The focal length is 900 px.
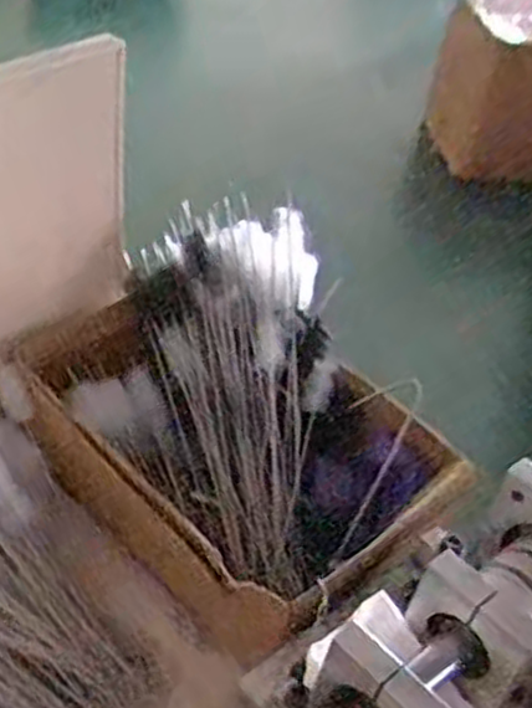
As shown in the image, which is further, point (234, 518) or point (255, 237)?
point (255, 237)

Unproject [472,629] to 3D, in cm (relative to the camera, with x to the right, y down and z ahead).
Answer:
(9.8, 13.1, 42.8)

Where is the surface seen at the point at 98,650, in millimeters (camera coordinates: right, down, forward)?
(-102, 182, 529)

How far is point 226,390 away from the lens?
0.639m

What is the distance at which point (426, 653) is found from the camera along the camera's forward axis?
0.443 m

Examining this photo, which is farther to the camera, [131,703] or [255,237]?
[255,237]

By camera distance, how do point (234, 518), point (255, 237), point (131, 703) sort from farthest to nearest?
point (255, 237) → point (234, 518) → point (131, 703)

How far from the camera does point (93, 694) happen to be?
50.6 cm

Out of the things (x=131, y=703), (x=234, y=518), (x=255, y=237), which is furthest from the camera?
(x=255, y=237)

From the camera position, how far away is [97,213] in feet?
2.114

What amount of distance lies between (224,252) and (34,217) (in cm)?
14.3

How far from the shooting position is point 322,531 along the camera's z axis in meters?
0.600

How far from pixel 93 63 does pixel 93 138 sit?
0.157 ft

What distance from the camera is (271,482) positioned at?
2.031 ft

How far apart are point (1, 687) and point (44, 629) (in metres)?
0.047

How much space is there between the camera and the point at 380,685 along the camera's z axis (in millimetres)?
379

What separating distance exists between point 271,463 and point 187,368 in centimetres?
9.2

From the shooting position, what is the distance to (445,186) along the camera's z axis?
8.751ft

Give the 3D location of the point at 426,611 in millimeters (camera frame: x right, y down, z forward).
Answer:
(82, 133, 460)

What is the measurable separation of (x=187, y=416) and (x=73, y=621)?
175 millimetres

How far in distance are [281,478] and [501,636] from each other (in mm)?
231

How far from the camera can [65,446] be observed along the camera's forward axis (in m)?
0.619
